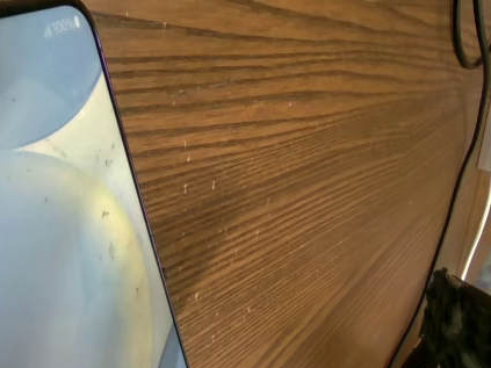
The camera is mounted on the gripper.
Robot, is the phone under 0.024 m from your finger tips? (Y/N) N
